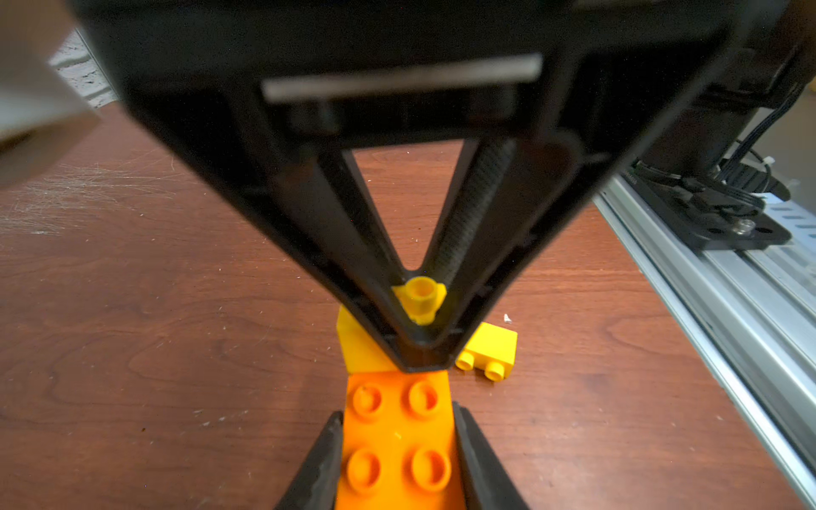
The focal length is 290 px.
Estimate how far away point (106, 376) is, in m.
0.164
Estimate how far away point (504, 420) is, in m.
0.141
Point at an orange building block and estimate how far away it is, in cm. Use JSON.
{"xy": [400, 459], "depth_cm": 7.7}
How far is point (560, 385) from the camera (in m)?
0.151
